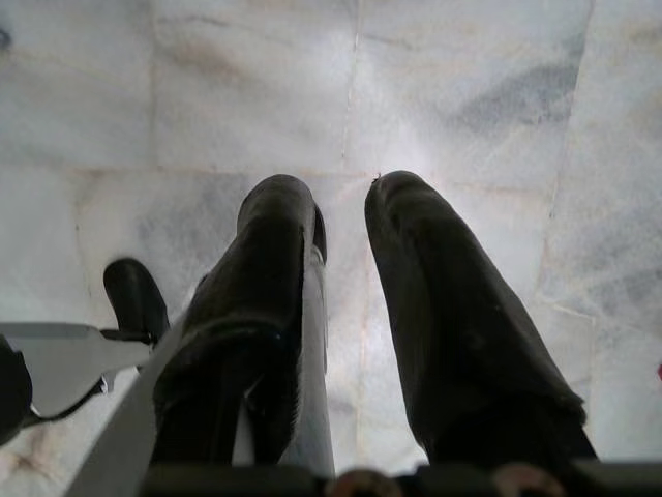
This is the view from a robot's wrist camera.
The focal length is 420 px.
Input: How far off is the surface at <487, 99> from the surface at <178, 180>? Roughly is fine. Tell me briefly.
Output: About 46cm, straight-line.
Input: How far does the surface at <577, 311> lie from the point of view of this shot? Roughly is fine. Answer in a sentence.
Output: I'd say 65cm.
Input: I want to know how far the surface at <178, 180> is from the camera. Roughly is fine. Tell me briefly.
Output: Roughly 60cm.
